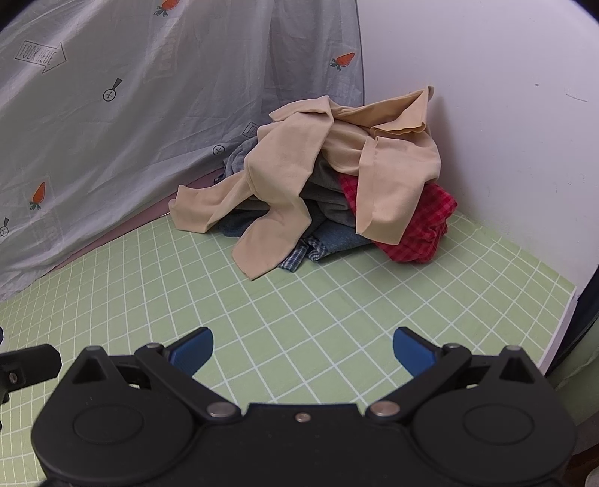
which one closer to camera, the point at (524,305) or the point at (380,120)? The point at (524,305)
Of the point at (96,403) and the point at (184,62), which one is farther from the camera? The point at (184,62)
At what distance from the camera does the point at (176,260) appear? 459 mm
